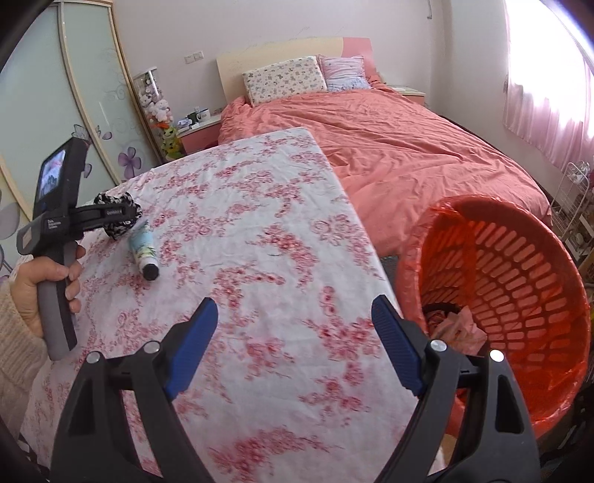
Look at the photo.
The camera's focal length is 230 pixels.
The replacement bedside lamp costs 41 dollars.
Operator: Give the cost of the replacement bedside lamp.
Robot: 41 dollars
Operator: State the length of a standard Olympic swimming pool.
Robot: 50 metres
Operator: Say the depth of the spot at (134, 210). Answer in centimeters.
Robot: 25.8 centimeters
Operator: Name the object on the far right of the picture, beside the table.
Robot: It is a red plastic basket lined with a red bag.
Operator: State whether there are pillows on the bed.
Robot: Yes, there are pillows at the head of the bed.
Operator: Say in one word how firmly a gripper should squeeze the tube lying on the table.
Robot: Gently
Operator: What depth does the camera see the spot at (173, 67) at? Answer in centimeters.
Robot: 142.7 centimeters
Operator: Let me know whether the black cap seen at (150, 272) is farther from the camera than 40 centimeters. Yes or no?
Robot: no
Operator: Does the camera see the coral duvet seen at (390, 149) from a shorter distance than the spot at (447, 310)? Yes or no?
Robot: no
